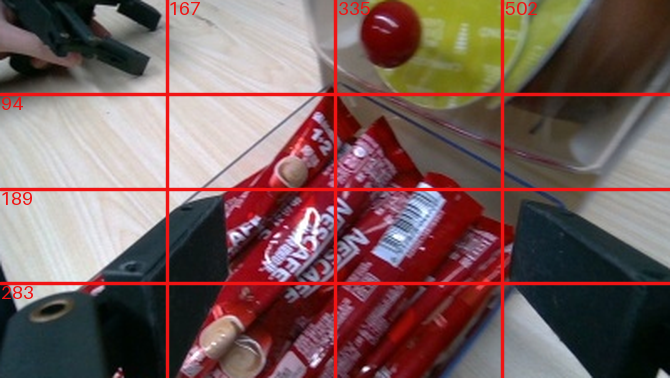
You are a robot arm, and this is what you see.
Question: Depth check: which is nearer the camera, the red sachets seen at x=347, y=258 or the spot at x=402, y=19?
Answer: The spot at x=402, y=19

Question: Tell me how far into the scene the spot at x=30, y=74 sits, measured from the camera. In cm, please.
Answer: 38.1 cm

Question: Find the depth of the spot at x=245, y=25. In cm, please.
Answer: 40.5 cm

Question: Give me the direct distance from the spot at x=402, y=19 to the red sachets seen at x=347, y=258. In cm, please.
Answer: 8.6 cm

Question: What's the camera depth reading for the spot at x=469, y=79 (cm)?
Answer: 11.4 cm

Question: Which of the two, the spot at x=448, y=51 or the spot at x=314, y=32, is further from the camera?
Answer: The spot at x=314, y=32

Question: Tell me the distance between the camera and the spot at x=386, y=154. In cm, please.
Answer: 15.4 cm

